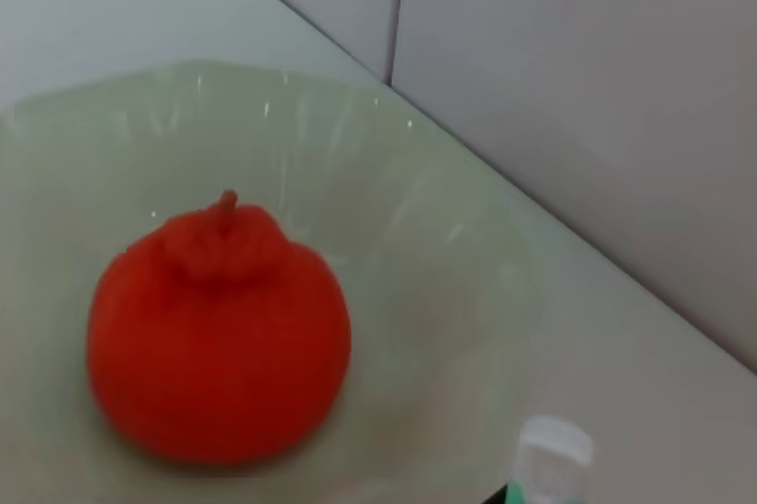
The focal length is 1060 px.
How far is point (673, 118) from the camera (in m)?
0.388
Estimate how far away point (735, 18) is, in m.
0.352
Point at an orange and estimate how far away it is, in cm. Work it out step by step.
Location: (220, 327)
Edges: (106, 416), (328, 268)
Apparent size = sqrt((328 - 106)**2 + (416 - 268)**2) = 267 px
True size ~ 8.3 cm
Depth = focal length * true size / apparent size = 1060 * 8.3 / 267 = 33.0 cm
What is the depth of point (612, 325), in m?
0.410
